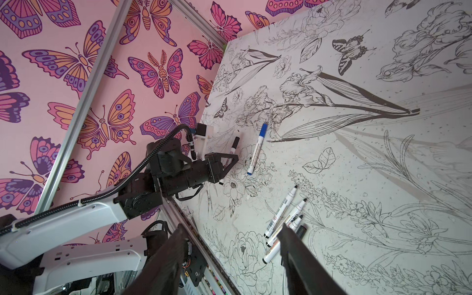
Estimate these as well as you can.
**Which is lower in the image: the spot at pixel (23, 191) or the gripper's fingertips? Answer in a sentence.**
In the image, the gripper's fingertips appear lower than the spot at pixel (23, 191).

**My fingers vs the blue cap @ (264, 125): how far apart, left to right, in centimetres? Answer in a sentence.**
The off-center distance of the blue cap @ (264, 125) from the gripper centerline is 9.5 centimetres right.

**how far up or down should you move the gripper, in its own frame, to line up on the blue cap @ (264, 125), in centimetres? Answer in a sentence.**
For the arm to point straight at the blue cap @ (264, 125), its up/down shift in the gripper frame is 7.5 centimetres down.

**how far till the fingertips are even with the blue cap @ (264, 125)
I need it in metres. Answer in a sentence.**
The axial distance from the jaws to the blue cap @ (264, 125) is 0.363 metres.

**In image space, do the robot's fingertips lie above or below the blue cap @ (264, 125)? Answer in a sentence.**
The robot's fingertips appear below the blue cap @ (264, 125) in the image.

